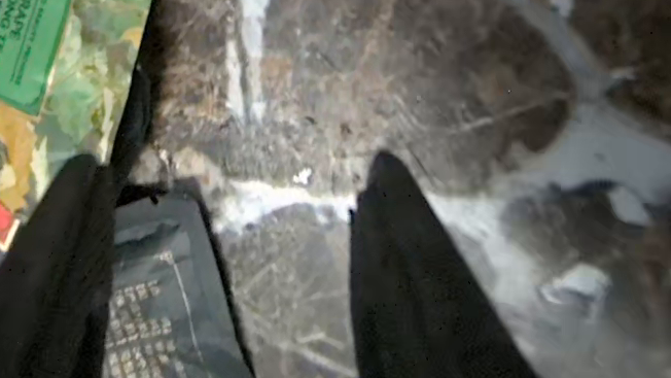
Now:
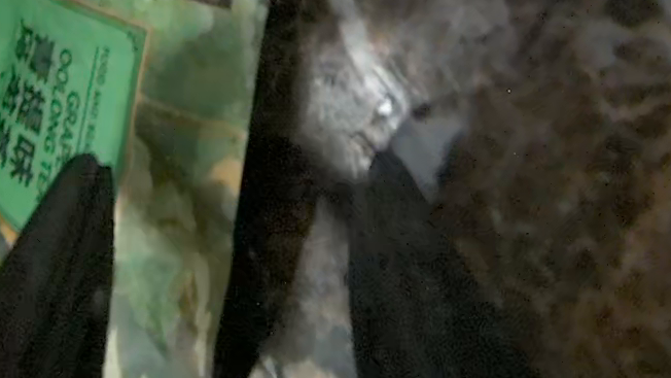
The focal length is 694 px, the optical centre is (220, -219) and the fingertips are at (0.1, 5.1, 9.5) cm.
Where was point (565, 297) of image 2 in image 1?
[334, 77]
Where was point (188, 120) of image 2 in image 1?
[110, 3]
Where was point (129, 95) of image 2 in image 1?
out of view
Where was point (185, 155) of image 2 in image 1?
[106, 26]
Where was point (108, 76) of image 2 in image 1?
out of view
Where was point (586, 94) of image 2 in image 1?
out of view
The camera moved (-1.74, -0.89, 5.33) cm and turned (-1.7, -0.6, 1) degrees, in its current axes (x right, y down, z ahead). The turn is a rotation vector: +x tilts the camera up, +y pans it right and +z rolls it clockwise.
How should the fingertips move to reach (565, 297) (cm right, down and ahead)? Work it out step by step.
Same point in image 1: (334, 77)
Lens distortion: small
With the camera's turn undone = (334, 77) rotated by (1.7, 0.6, -1) degrees = (345, 51)
Shift in y = 51 − 297 = -246 px
Pixels from centre = 51 − (-219) = 270 px
Depth = (focal length × move down − pixels from centre × move ahead) / shift = (694 × (-0.89) − 270 × 5.33) / (-246) = (-617.66 − 1439.1) / (-246) = -2056.76 / (-246) = 8.4 cm
Right of the camera ≈ 4.2 cm
Down from the camera ≈ 5.8 cm
From the fingertips = (right, down, depth) − fingertips = (4.2, 5.8, 8.4) − (0.1, 5.1, 9.5) = (4.1, 0.7, -1.1) cm
Between the fingers? maybe
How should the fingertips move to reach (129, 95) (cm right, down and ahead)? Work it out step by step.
Same point in image 1: out of view, so can't triangulate
Depth ≈ 10.0 cm
Right of the camera ≈ -1.3 cm
Down from the camera ≈ 4.2 cm
From the fingertips = (right, down, depth) − fingertips = (-1.3, 4.2, 10.0) − (0.1, 5.1, 9.5) = (-1.4, -0.9, 0.5) cm
Between the fingers? maybe
